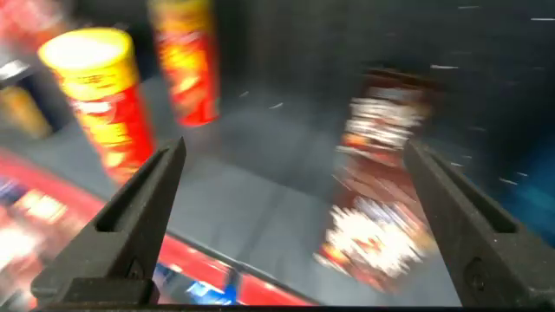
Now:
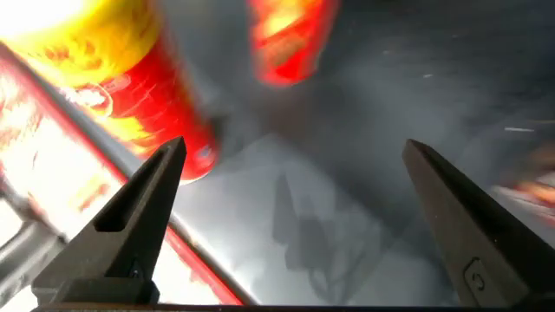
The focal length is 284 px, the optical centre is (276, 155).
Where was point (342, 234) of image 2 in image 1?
[277, 192]
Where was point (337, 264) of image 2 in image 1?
[277, 212]
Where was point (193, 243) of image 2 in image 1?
hidden
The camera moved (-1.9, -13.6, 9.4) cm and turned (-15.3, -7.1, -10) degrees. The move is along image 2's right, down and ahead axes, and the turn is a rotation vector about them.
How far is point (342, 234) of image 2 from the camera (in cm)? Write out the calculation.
In image 1: (277, 192)
Lens distortion: small
With the camera's turn undone = (277, 192) rotated by (15.3, 7.1, 10) degrees = (313, 119)
Parallax in y = 119 − 234 = -115 px
Pixels from centre = 119 − 155 = -36 px
Depth = (focal length × move down − pixels from centre × move ahead) ÷ parallax = (284 × (-13.6) − (-36) × 9.4) ÷ (-115) = (-3862.4 − (-338.4)) ÷ (-115) = -3524 ÷ (-115) = 30.6 cm
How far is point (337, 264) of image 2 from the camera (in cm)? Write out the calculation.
In image 1: (277, 212)
Lens distortion: small
With the camera's turn undone = (277, 212) rotated by (15.3, 7.1, 10) degrees = (309, 138)
Parallax in y = 138 − 264 = -126 px
Pixels from centre = 138 − 155 = -17 px
Depth = (focal length × move down − pixels from centre × move ahead) ÷ parallax = (284 × (-13.6) − (-17) × 9.4) ÷ (-126) = (-3862.4 − (-159.8)) ÷ (-126) = -3702.6 ÷ (-126) = 29.4 cm
